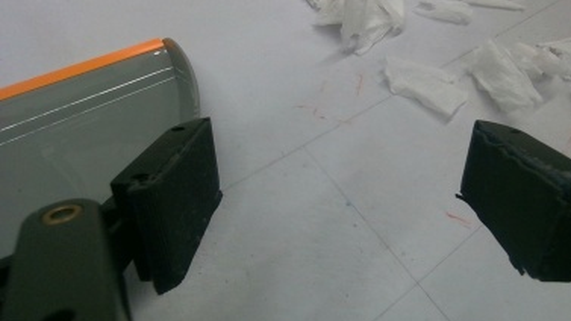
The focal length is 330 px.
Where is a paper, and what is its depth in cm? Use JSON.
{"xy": [421, 82], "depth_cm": 21.6}
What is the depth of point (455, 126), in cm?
20.1
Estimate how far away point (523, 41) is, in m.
0.246
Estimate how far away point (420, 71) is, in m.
0.221
